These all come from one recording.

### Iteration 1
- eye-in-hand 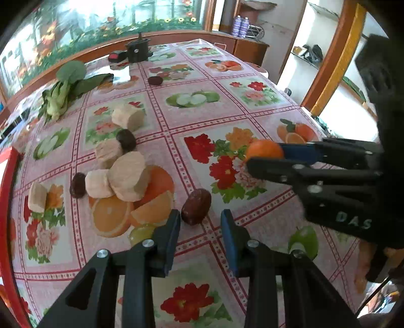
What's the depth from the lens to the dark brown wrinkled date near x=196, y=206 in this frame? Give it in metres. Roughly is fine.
approximately 0.12 metres
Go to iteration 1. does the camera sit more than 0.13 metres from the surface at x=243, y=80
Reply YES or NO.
YES
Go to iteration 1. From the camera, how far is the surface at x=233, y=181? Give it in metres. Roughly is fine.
approximately 0.15 metres

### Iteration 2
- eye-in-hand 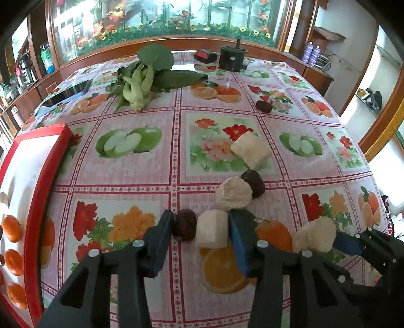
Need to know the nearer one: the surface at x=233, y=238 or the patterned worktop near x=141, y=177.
the surface at x=233, y=238
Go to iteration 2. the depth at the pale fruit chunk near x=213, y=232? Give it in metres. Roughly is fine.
approximately 0.10 metres
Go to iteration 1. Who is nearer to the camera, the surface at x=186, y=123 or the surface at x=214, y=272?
the surface at x=214, y=272

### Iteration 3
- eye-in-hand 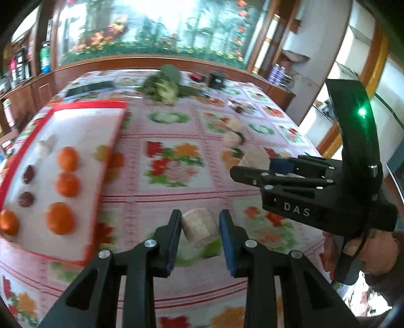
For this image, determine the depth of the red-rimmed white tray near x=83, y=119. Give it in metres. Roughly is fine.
approximately 0.24 metres
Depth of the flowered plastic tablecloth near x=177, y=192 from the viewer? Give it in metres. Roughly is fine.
approximately 0.20 metres
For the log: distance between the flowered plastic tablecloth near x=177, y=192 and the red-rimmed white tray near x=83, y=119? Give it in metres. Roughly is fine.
approximately 0.26 metres
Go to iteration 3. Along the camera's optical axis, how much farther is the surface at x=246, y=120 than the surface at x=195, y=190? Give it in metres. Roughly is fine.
approximately 0.18 metres
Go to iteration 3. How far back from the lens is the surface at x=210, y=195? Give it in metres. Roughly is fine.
approximately 0.20 metres

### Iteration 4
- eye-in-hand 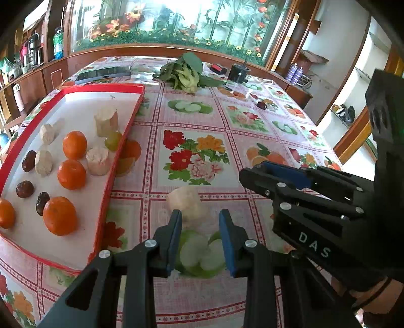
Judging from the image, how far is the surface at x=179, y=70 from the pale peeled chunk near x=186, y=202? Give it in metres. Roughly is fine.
approximately 0.32 metres
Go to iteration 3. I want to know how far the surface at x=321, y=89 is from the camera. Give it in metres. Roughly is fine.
approximately 0.88 metres
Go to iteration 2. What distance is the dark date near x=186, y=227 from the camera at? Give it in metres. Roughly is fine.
approximately 0.11 metres
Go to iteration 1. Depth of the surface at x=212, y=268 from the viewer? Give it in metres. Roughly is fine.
approximately 0.11 metres
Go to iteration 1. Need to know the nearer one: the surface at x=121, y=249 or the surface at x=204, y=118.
the surface at x=121, y=249
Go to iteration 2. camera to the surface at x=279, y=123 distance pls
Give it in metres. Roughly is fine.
approximately 0.21 metres
